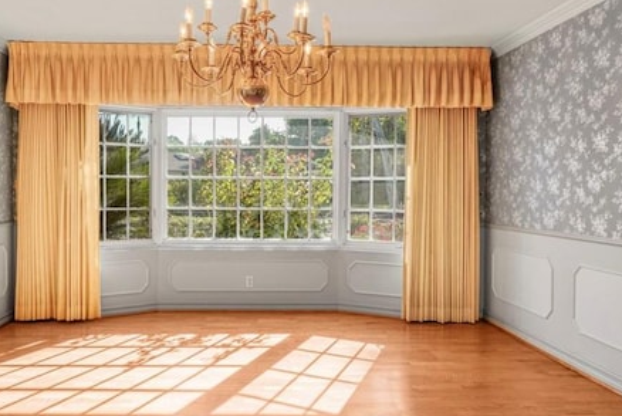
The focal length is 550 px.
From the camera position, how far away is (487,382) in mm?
3647

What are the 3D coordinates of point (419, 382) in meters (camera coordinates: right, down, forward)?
(0.68, 1.11, 3.60)

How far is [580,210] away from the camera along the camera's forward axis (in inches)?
154

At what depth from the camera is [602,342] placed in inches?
145

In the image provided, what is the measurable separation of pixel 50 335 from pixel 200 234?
167 centimetres

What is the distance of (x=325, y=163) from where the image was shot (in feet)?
18.2

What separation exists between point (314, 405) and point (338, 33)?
2825 mm

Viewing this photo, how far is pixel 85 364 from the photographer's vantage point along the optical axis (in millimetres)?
3738

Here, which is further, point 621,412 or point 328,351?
point 328,351

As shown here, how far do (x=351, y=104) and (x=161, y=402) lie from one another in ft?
9.68

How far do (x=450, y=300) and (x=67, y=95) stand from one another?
12.7ft

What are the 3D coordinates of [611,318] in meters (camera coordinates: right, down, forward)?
(1.84, 0.68, 3.60)

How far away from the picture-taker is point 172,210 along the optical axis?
5407mm

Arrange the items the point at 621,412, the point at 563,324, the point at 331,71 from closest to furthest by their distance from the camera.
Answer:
1. the point at 621,412
2. the point at 563,324
3. the point at 331,71

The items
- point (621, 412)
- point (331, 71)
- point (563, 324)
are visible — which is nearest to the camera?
point (621, 412)

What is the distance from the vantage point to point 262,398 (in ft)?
10.7

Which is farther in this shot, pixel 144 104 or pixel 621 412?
pixel 144 104

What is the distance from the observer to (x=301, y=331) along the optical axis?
15.5ft

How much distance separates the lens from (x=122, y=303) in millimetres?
5196

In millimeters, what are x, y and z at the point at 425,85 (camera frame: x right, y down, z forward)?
(997, -1075, 4962)

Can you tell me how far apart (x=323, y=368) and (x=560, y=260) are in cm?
186

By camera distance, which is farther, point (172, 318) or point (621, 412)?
point (172, 318)

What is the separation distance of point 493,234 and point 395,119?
1390mm
